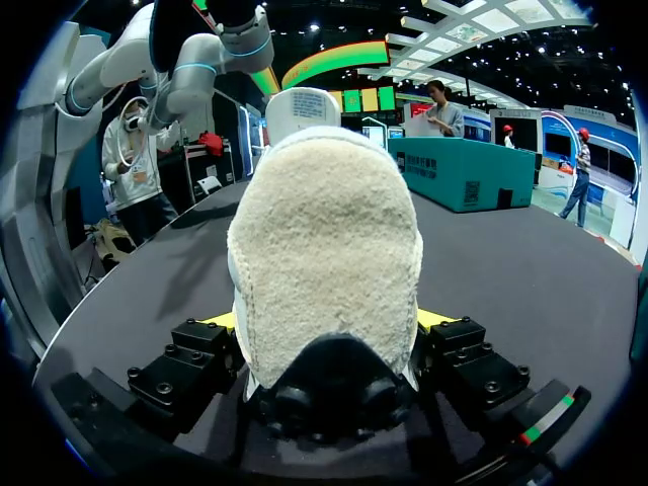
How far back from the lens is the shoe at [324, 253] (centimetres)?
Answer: 5.9 cm.
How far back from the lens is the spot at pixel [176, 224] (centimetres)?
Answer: 42.1 cm.
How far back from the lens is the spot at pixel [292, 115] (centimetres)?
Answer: 14.7 cm.
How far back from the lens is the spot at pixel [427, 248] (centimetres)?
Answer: 24.2 cm.
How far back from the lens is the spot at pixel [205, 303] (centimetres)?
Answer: 17.2 cm.
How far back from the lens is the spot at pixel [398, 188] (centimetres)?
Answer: 6.2 cm.
